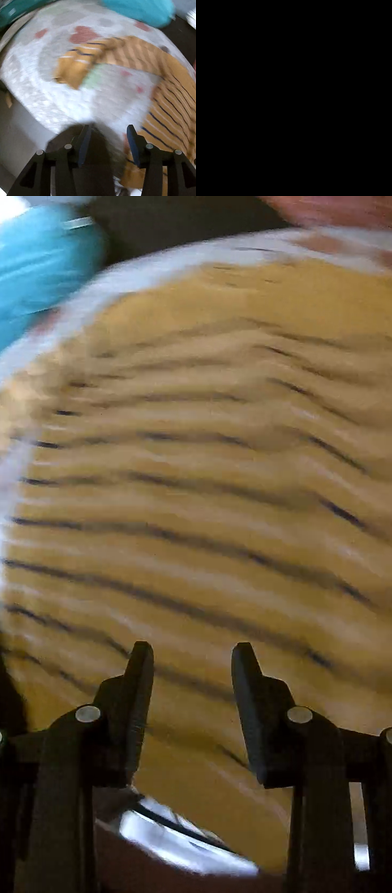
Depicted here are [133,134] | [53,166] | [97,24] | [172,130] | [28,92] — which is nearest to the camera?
[53,166]

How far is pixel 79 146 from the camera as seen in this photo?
0.254 feet

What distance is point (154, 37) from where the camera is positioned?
1.216 feet

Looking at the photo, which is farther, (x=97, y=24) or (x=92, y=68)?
(x=97, y=24)

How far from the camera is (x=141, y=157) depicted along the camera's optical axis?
0.063 meters

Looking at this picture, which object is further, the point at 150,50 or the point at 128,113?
the point at 150,50

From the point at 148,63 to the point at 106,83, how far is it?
0.571 feet

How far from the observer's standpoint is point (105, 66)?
246 mm

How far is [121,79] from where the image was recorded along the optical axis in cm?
24.7

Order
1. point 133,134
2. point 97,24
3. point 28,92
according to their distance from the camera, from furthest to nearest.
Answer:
point 97,24 → point 28,92 → point 133,134

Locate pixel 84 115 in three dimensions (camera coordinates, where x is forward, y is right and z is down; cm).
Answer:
(20.8, -2.9, 3.6)

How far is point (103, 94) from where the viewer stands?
0.226m

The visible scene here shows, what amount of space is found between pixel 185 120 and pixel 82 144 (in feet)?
1.232

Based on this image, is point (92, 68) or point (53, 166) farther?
point (92, 68)

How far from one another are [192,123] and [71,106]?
1.461ft

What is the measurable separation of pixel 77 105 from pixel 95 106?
41 mm

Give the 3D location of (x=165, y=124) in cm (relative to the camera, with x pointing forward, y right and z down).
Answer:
(23.0, 19.1, 7.6)

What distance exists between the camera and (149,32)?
37.3 cm

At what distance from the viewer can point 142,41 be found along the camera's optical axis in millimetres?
292

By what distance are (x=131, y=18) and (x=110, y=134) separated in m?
0.521

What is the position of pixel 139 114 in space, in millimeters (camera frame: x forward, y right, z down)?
(233, 104, 43)

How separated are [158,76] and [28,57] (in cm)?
40.0

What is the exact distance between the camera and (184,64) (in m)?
0.380
